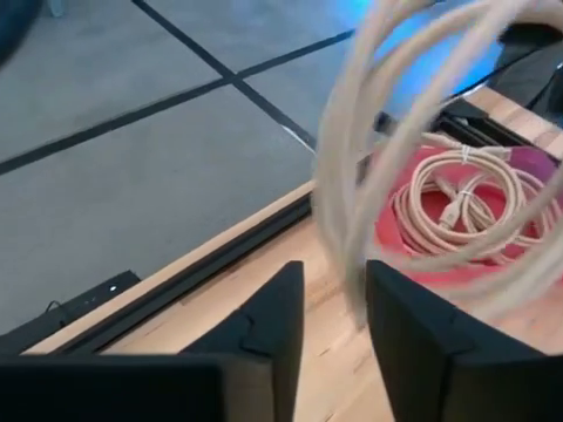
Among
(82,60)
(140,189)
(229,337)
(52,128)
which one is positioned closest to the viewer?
(229,337)

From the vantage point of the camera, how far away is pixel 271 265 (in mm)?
449

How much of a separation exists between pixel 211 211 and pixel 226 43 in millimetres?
1397

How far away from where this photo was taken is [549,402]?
3.7 centimetres

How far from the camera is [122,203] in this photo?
161.4 centimetres

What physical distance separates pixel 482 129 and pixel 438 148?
0.189 metres

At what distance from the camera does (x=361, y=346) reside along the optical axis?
392 mm

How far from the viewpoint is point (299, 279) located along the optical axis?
93 mm

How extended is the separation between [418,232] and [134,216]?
1.358 meters

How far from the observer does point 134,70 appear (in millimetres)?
2230

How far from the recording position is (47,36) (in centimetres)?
240.8

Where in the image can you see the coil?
[337, 186]

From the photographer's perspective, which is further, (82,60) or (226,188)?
(82,60)

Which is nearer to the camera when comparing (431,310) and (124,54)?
(431,310)

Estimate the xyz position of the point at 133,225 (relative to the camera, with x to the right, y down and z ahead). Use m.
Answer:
(-0.590, 0.059, 1.546)

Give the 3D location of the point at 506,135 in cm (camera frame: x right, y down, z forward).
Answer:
(37.0, -12.5, 60.4)

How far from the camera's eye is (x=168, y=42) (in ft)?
8.036

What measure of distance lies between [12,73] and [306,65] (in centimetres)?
165.8
